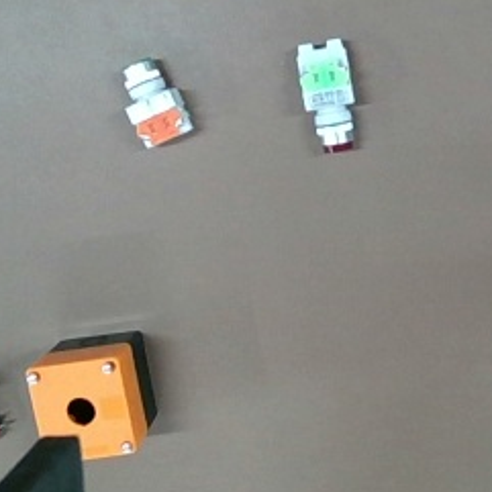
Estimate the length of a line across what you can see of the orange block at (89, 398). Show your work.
True size ≈ 9.0 cm
Edge pixels: (34, 408), (152, 387)
Size in the image = sqrt((152 - 34)^2 + (408 - 387)^2) = 120 px
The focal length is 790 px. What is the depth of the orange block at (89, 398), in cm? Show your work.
Distance from the camera = focal length * true size / size in the image = 790 * 9.0 / 120 = 59.2 cm
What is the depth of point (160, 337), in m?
0.648
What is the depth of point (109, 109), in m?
0.620
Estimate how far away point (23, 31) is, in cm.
61.1
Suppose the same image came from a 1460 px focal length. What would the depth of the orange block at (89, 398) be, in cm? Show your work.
Distance from the camera = focal length * true size / size in the image = 1460 * 9.0 / 120 = 109.5 cm
